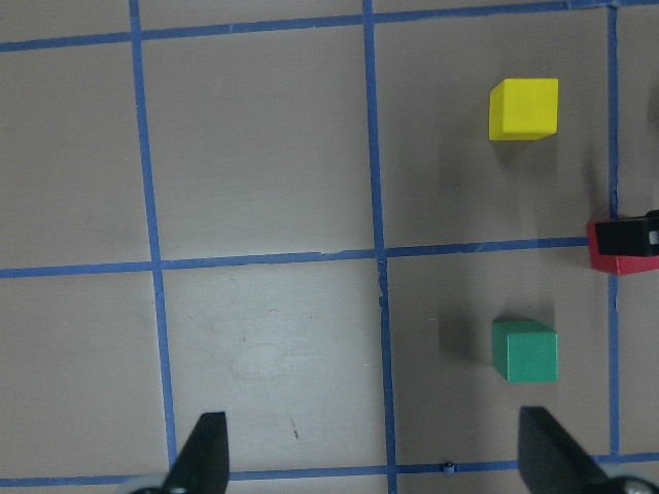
At what distance from the camera does the spot at pixel (582, 145) appear, in m? Answer in JSON. Answer: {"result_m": 0.49}
Find the depth of the spot at pixel (589, 46). In m, please. Answer in JSON. Answer: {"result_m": 0.47}
how far apart the spot at pixel (582, 145) and the spot at pixel (589, 46)
In m, please. Answer in JSON. Answer: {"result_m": 0.10}
